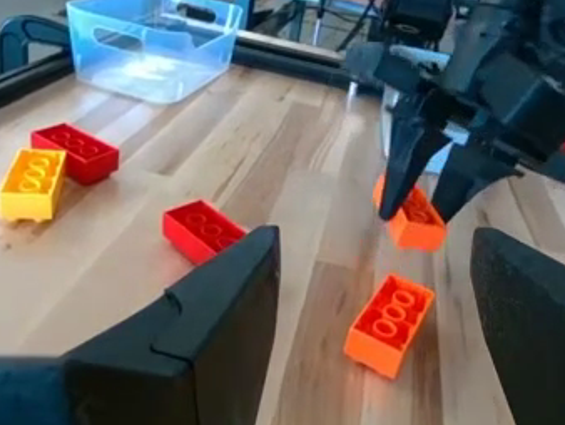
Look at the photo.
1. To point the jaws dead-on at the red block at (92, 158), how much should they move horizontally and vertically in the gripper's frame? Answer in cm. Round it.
left 20, down 9
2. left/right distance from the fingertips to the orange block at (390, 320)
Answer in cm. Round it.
right 2
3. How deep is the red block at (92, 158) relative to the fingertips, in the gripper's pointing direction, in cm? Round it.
30
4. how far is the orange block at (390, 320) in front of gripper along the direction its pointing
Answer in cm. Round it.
17
